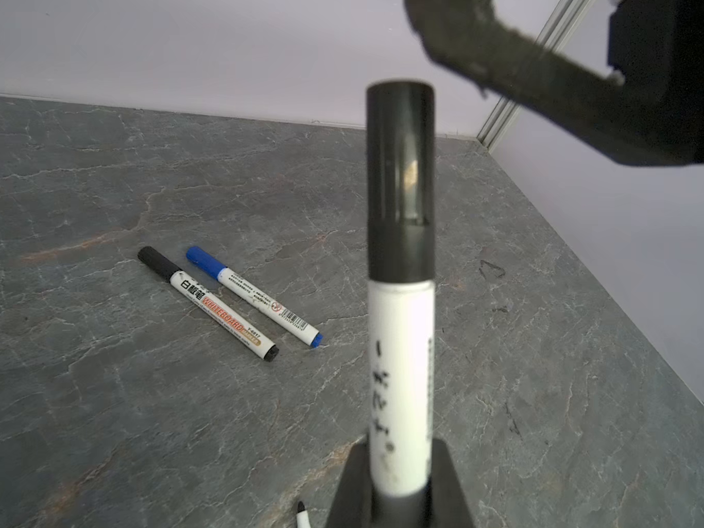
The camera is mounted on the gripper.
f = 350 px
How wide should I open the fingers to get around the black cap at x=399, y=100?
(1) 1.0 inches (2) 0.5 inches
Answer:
2
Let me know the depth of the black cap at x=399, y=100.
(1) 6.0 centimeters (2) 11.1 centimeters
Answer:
1
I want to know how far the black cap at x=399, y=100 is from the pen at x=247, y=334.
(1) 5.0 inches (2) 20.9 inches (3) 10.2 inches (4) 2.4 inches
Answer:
3
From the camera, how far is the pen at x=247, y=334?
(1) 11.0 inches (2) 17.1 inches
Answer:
1
